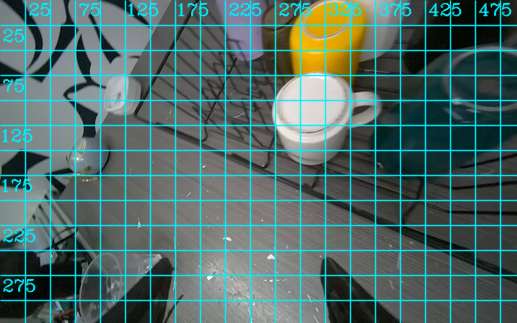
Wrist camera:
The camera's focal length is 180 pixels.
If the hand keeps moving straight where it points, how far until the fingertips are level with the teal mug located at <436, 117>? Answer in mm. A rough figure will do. 68 millimeters in the pointing direction.
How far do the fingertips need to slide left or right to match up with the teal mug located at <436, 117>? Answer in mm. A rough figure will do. Estimate: 140 millimeters right.
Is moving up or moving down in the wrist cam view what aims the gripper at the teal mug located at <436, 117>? Head up to aim at the teal mug located at <436, 117>.
